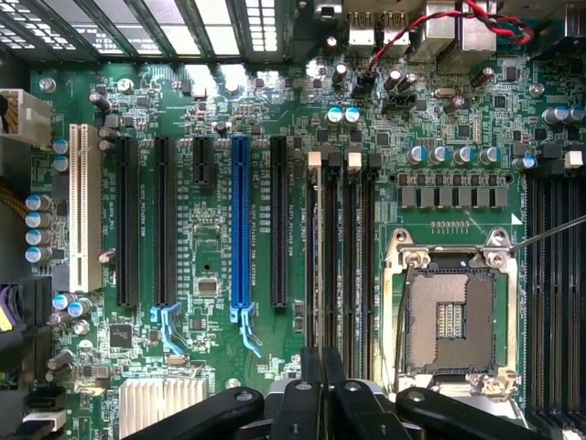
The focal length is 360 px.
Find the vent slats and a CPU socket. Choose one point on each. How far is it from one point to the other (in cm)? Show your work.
Vent slats: at (265, 26), depth ≈ 16.2 cm
CPU socket: at (452, 315), depth ≈ 20.1 cm
Offset in the image plane ≈ 17.4 cm
Depth offset = 20.1 − 16.2 = 3.9 cm
Total distance = √(offset in the image plane² + depth offset²) = √(17.4² + 3.9²) = 17.8 cm
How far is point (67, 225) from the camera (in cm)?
19.5
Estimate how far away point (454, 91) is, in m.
0.199
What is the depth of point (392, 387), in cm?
19.8
